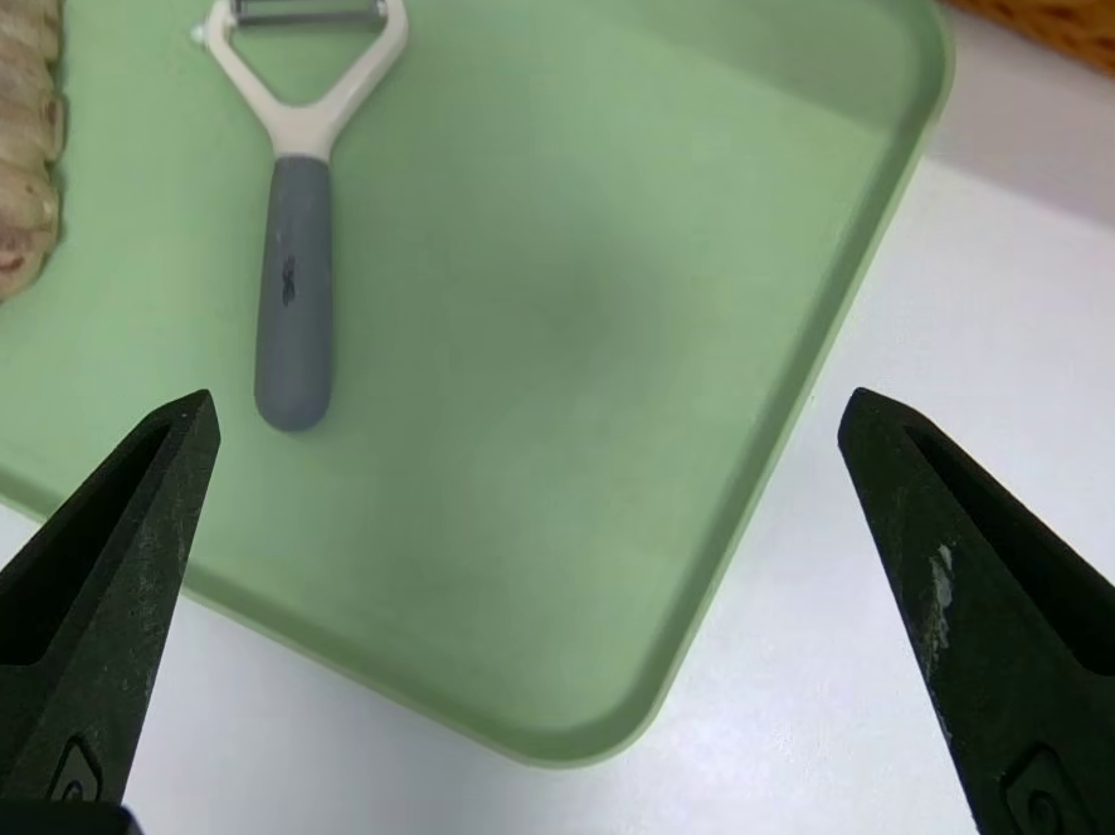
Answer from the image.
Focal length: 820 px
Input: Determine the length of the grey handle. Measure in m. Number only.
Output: 0.086
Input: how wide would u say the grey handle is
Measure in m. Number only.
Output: 0.021
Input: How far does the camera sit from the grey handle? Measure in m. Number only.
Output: 0.247
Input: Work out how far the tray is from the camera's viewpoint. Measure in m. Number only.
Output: 0.262
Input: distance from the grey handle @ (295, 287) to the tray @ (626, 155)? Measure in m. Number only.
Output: 0.114
